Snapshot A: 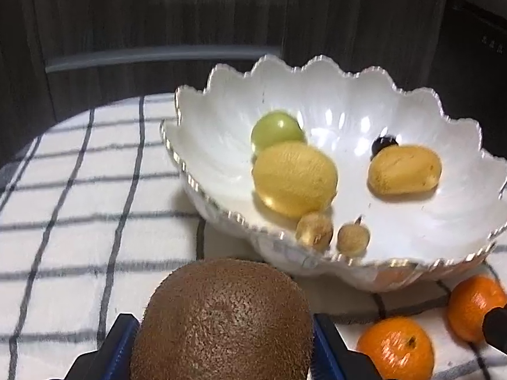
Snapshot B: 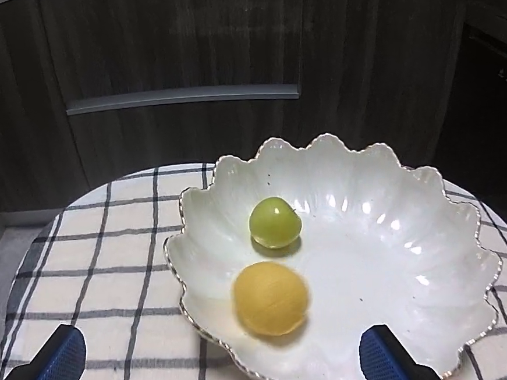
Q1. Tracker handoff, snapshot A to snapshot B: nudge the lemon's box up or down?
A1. Down

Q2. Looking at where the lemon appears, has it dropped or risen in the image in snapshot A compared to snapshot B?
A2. Risen

